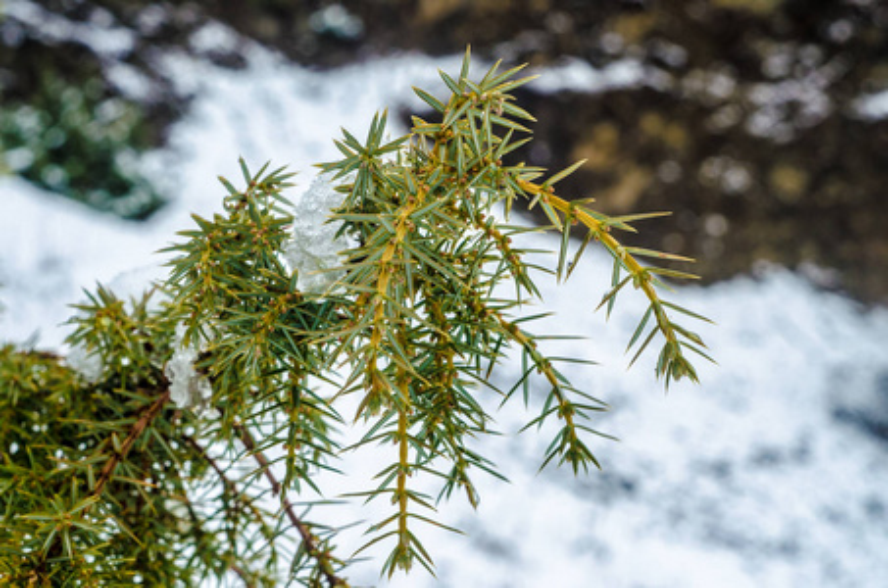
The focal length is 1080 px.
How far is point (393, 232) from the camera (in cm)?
23.6
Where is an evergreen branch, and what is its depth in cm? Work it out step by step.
Pixel: (632, 267)
Opposite edges: (520, 179), (696, 381)
Size in the image = √((696 - 520)² + (381 - 179)²) = 268 px
Real size ≈ 6.2 cm
Depth = focal length · real size / size in the image = 1080 · 6.2 / 268 = 25.0 cm
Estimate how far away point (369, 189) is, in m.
0.25
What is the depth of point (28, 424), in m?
0.35
